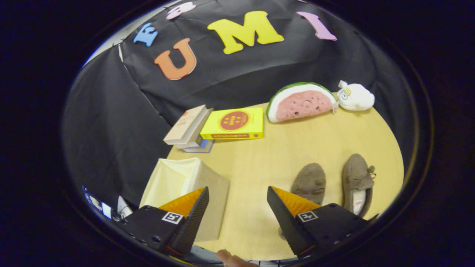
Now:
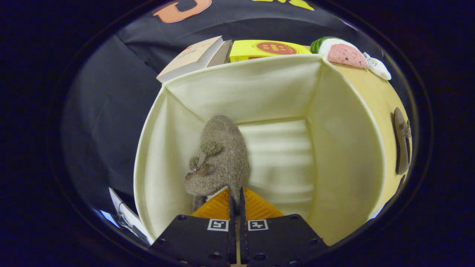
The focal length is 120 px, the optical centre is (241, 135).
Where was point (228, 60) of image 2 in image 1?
[200, 137]
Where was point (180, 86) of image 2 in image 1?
[164, 163]
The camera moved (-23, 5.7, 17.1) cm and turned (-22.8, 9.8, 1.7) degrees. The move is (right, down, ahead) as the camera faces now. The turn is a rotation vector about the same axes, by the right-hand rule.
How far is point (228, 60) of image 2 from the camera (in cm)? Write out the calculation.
Same point in image 1: (200, 137)
Lens distortion: too large to triangulate
Depth by eye ≈ 27.6 cm
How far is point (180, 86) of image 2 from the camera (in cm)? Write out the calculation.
Same point in image 1: (164, 163)
Lens distortion: too large to triangulate
Depth by eye ≈ 12.5 cm
